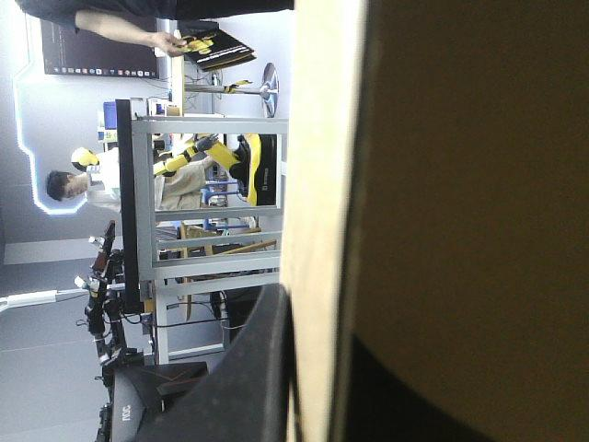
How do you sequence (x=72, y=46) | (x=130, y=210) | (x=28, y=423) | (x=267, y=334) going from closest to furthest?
(x=267, y=334), (x=130, y=210), (x=28, y=423), (x=72, y=46)

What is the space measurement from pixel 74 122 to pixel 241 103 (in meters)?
1.66

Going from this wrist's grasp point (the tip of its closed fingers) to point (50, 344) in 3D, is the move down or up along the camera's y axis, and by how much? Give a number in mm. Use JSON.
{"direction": "down", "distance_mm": 984}

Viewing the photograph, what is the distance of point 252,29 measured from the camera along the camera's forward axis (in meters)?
3.38

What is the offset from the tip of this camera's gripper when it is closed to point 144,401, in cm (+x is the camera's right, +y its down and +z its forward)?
(-37.5, 48.8, 105.7)

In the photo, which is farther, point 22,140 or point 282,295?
point 22,140

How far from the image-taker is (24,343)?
3174 millimetres

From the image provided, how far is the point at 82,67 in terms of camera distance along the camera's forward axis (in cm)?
409.5

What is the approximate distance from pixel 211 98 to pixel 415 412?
417.0 cm

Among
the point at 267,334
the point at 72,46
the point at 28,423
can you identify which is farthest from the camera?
the point at 72,46

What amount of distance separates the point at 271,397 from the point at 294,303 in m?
0.03

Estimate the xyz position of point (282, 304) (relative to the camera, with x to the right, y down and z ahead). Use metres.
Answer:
(-0.002, 0.024, 0.103)

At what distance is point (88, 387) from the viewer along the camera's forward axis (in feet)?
9.54

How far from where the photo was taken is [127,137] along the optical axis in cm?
112.5

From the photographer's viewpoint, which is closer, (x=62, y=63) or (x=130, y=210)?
(x=130, y=210)

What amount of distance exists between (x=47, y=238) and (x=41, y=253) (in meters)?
0.16

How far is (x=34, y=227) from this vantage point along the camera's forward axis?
14.307 feet

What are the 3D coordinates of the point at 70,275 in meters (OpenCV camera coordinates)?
(-1.998, 0.703, 4.163)

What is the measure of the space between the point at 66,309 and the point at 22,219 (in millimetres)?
1308

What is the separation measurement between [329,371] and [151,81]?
15.091 feet

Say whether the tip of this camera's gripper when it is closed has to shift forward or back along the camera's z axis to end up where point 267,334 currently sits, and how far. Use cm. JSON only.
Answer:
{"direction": "back", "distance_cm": 3.0}

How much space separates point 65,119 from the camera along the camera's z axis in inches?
163.85

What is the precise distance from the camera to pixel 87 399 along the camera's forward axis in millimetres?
2826

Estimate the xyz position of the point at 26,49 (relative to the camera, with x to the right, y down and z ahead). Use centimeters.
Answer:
(-225.5, -127.3, 392.2)

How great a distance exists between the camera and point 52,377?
2950mm

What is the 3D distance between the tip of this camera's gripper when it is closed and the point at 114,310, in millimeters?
1458

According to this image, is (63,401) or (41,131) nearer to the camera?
(63,401)
